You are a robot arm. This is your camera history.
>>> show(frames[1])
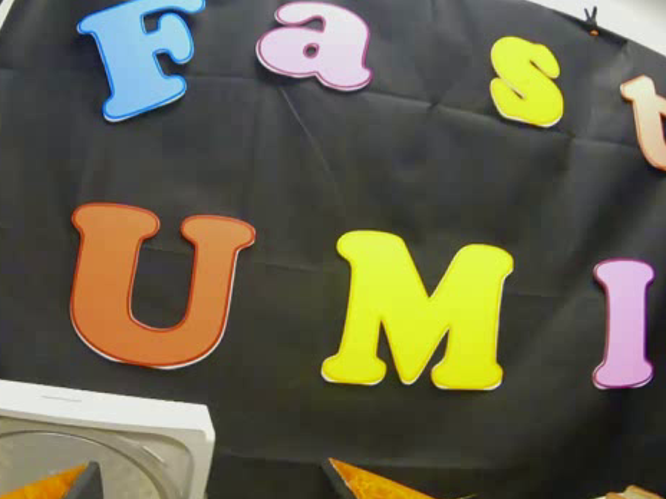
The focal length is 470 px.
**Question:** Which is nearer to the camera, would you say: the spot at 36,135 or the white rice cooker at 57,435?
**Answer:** the white rice cooker at 57,435

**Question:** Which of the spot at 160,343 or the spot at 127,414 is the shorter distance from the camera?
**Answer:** the spot at 127,414

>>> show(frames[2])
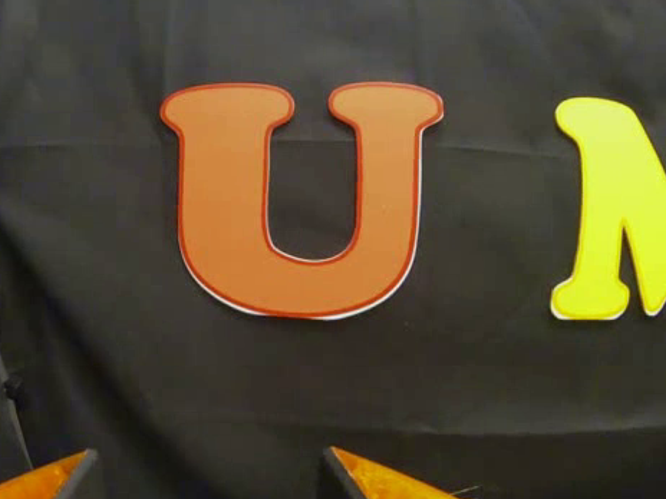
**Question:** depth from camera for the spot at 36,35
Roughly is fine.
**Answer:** 0.47 meters

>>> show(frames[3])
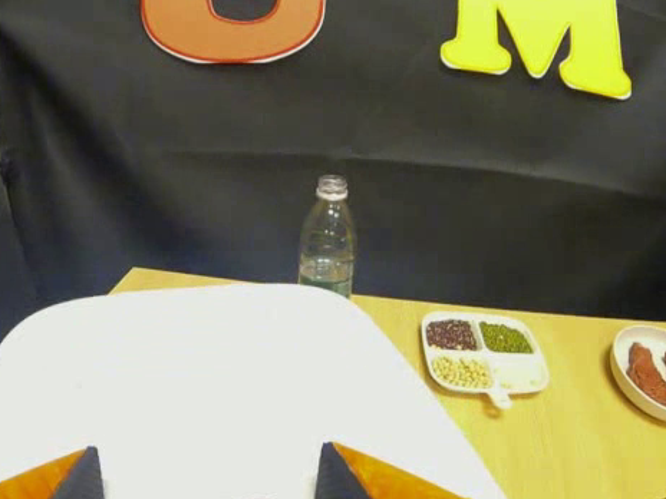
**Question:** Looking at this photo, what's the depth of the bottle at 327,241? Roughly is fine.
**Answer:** 0.48 meters

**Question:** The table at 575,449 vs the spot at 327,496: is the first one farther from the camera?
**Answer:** yep

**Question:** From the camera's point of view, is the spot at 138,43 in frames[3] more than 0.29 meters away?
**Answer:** yep

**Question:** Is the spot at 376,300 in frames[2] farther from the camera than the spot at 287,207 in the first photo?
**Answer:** nope

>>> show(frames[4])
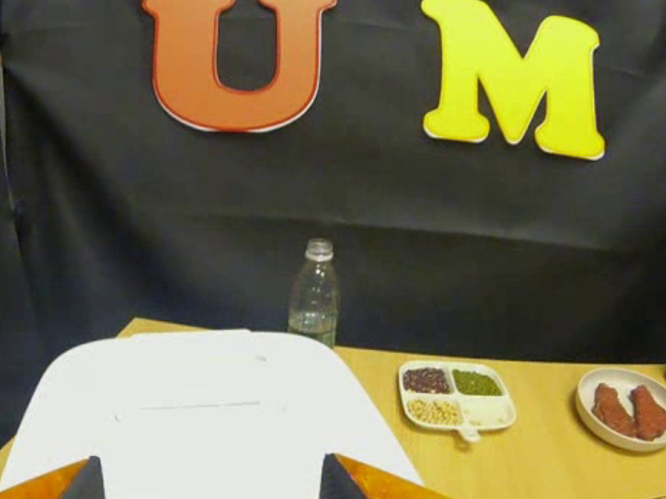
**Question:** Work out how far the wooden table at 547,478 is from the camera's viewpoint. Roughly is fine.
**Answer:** 0.44 meters

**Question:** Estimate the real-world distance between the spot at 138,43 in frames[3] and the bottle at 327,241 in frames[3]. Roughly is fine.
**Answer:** 0.45 meters

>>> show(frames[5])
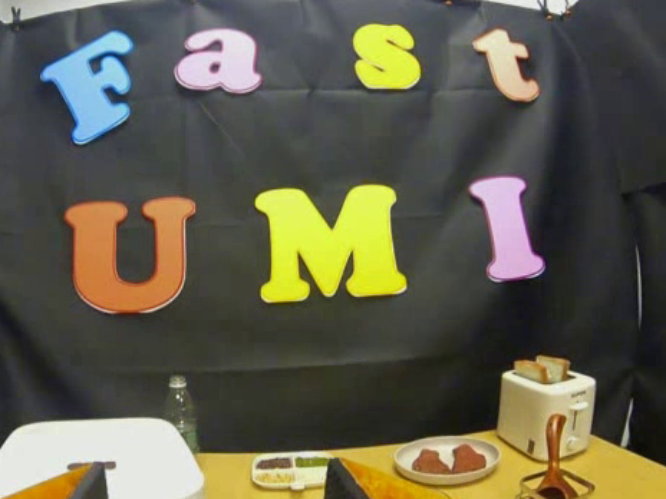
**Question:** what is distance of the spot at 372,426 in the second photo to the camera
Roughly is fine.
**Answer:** 0.51 meters

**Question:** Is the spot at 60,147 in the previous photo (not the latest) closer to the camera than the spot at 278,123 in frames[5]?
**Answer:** yep

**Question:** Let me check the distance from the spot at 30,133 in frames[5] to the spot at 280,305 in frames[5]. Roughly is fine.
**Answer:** 0.83 meters

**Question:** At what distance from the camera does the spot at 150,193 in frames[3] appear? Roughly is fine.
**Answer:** 0.68 meters

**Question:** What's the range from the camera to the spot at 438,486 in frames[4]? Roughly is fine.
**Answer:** 0.43 meters

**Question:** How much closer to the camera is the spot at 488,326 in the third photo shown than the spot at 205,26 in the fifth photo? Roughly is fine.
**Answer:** 0.50 meters

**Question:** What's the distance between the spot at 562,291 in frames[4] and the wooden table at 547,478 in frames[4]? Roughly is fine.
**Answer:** 0.44 meters

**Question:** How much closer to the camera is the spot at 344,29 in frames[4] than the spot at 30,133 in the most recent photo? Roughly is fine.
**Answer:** 0.31 meters

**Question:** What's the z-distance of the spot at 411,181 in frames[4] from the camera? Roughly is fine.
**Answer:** 0.73 meters

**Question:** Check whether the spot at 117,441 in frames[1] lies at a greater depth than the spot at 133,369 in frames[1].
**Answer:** nope

